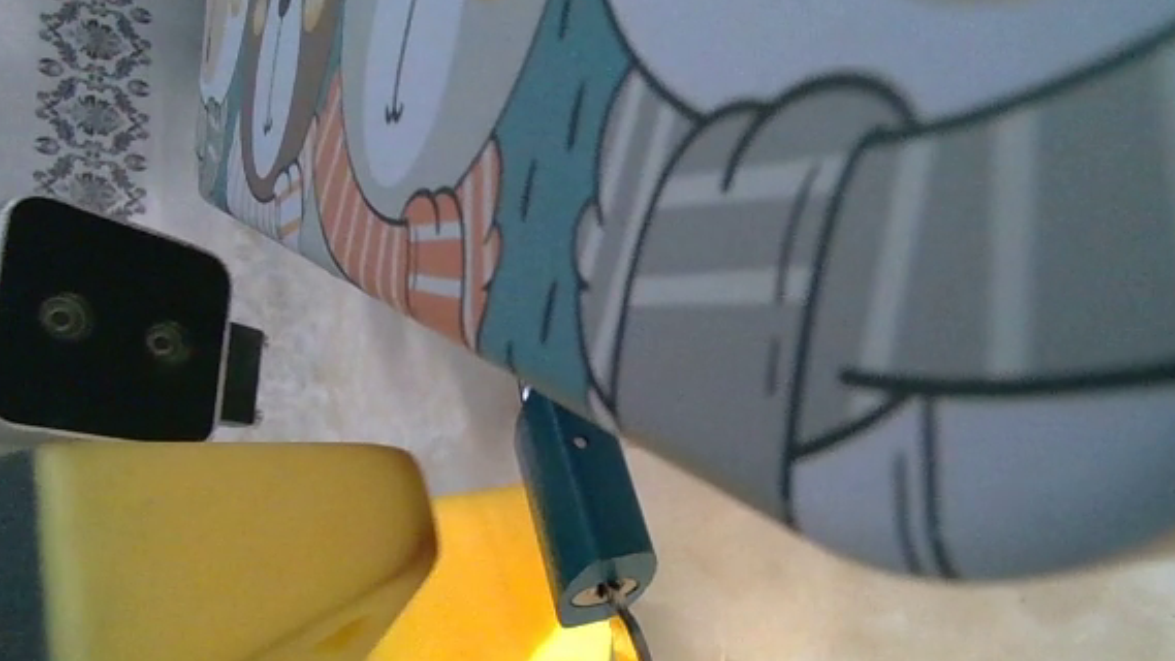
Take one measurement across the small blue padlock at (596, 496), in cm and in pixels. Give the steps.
True span ≈ 1.2 cm
Endpoints: (533, 512), (633, 487)
Span in the image = sqrt((633 - 533)^2 + (512 - 487)^2) = 103 px
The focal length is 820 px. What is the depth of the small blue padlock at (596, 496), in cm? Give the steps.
Depth = focal length * true span / span in the image = 820 * 1.2 / 103 = 9.6 cm
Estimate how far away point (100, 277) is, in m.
0.15
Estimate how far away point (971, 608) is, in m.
0.10
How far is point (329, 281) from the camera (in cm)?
33.2
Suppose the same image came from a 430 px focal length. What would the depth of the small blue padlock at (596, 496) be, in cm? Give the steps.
Depth = focal length * true span / span in the image = 430 * 1.2 / 103 = 5.0 cm
